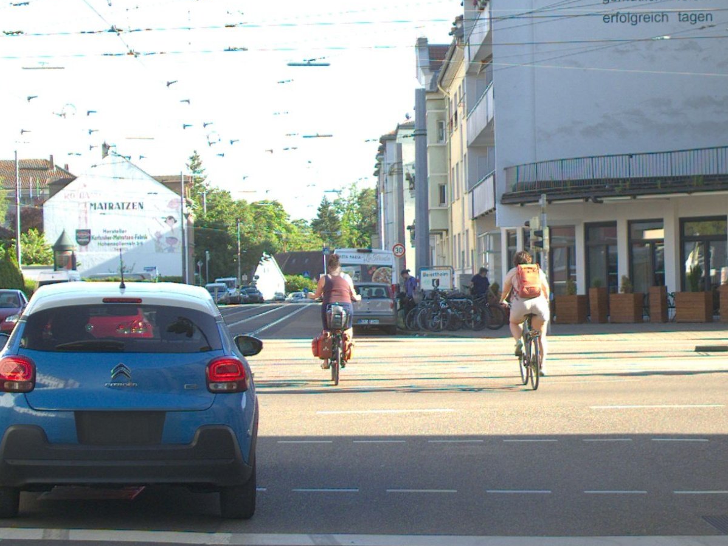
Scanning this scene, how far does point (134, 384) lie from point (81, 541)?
0.96 meters

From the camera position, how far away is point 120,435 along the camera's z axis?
12.2 m

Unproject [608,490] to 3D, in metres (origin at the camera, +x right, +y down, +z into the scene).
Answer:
(1.77, 1.57, 15.09)

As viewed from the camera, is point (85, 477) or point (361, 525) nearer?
point (85, 477)

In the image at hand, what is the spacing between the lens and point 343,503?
46.7ft

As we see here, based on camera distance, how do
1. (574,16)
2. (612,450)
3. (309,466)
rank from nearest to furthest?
(309,466)
(612,450)
(574,16)

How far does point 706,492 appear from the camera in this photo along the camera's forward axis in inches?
590

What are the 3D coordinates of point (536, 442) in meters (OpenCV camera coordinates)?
(1.57, 1.53, 18.92)

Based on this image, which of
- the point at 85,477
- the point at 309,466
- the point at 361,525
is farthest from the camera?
the point at 309,466

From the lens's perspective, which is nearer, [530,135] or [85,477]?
[85,477]

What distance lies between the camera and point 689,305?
60.7 meters

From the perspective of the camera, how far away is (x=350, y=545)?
12116 mm

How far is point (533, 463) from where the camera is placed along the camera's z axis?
669 inches

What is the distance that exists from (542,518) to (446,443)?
5387mm

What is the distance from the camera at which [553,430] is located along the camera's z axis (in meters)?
20.2

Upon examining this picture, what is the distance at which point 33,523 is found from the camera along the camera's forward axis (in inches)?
505

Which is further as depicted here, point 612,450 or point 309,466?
point 612,450

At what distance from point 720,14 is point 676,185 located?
957 cm

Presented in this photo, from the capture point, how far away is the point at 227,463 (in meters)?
12.3

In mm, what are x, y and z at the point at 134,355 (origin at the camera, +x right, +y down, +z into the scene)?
(-1360, 489, 12327)

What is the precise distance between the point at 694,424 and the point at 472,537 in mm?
8489

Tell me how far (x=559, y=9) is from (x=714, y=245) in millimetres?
9027

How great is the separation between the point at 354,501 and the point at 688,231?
47.2m
